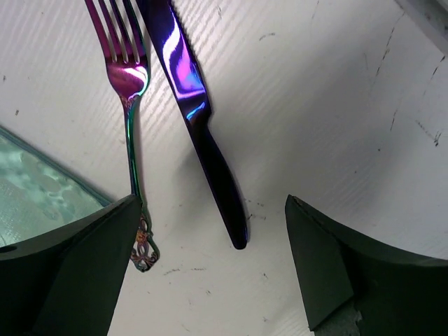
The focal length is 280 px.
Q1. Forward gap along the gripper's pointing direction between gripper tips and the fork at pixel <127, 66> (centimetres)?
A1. about 6.7 centimeters

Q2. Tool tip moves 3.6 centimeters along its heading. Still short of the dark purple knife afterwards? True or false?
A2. true

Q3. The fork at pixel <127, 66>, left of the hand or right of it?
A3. left

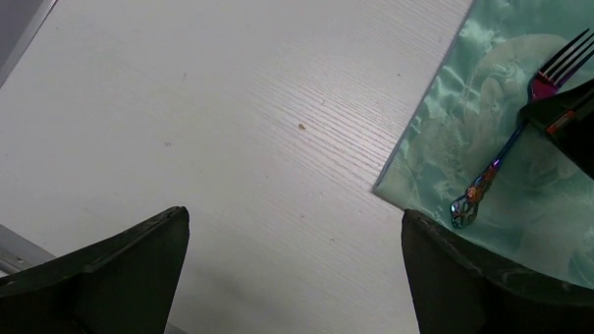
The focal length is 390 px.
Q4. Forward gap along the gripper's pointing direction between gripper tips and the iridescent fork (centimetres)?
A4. about 21.5 centimeters

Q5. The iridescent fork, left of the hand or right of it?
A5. right

